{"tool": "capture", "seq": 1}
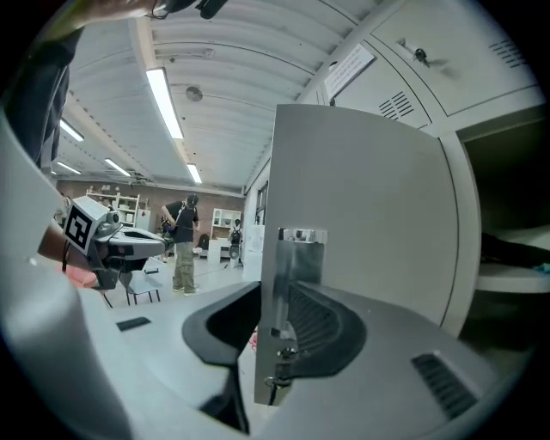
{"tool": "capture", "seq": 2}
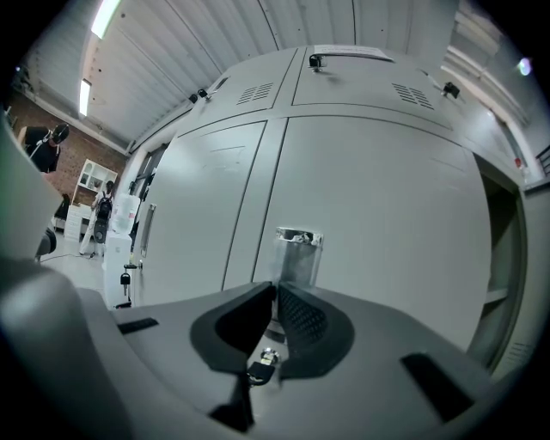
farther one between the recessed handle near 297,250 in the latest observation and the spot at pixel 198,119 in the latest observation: the spot at pixel 198,119 in the latest observation
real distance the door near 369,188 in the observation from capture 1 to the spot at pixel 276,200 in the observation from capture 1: 0.095 m
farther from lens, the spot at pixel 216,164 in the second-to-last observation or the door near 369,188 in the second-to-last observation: the spot at pixel 216,164 in the second-to-last observation
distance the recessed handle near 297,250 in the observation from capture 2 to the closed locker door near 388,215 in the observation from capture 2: 0.088 m
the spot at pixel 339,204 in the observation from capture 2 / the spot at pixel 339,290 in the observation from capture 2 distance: 0.072 m
